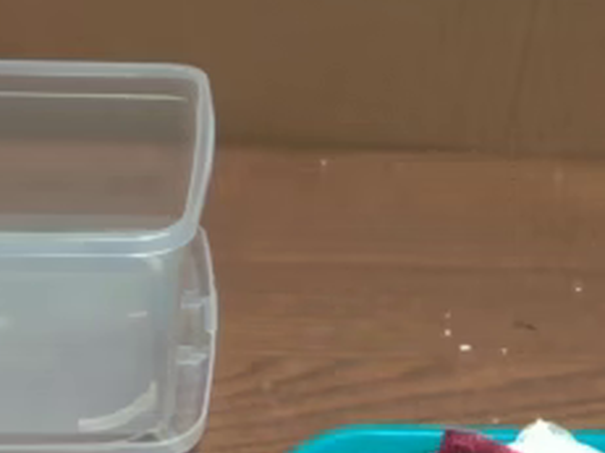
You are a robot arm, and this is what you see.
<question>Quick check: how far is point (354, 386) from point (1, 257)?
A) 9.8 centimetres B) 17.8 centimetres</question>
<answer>B</answer>
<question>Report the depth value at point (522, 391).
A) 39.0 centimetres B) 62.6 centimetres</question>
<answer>A</answer>
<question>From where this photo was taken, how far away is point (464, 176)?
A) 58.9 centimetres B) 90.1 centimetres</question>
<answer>A</answer>
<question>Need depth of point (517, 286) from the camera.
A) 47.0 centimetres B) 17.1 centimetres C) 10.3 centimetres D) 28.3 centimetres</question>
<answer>A</answer>
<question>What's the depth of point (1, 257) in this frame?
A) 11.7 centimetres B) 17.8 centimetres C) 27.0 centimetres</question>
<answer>C</answer>
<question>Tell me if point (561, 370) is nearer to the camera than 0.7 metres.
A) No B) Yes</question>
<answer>B</answer>
